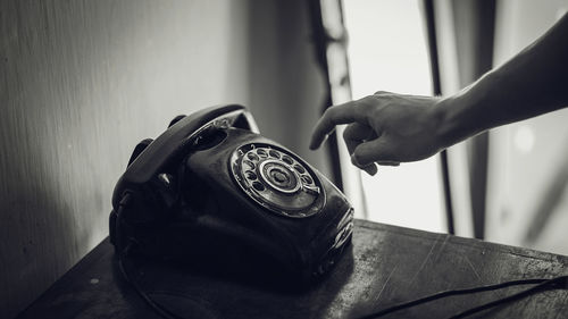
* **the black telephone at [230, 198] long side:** 24.0 cm.
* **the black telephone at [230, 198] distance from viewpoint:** 98.0 cm.
